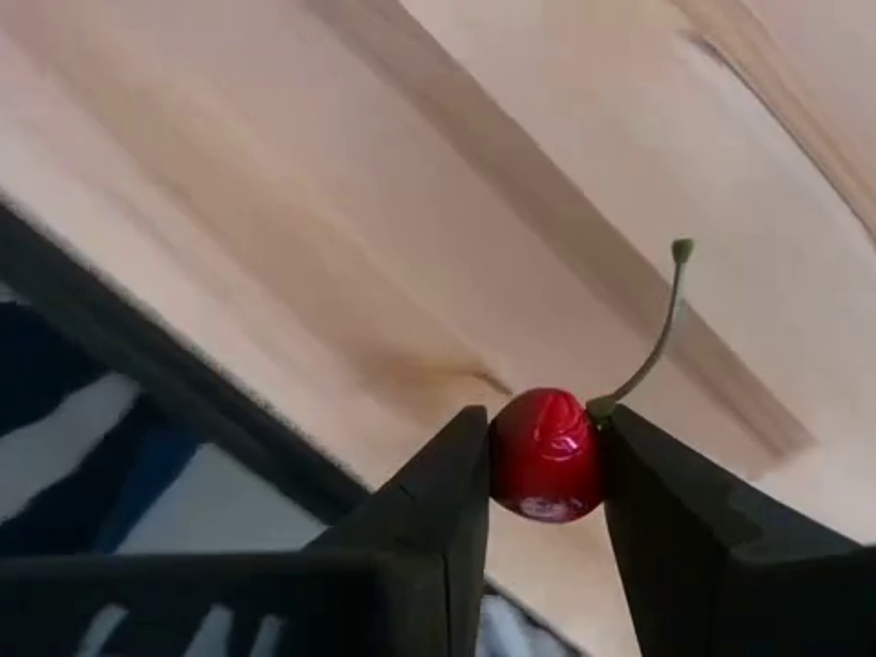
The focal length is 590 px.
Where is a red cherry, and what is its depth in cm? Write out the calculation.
Position in the image: (546, 464)
Opposite edges: (547, 389), (547, 521)
Size in the image = 521 − 389 = 132 px
Actual size ≈ 2.2 cm
Distance from the camera = focal length × actual size ÷ size in the image = 590 × 2.2 ÷ 132 = 9.8 cm
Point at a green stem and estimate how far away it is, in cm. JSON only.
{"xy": [599, 407], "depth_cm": 10.4}
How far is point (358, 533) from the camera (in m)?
0.06
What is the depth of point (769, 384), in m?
0.14
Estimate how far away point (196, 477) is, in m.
0.16
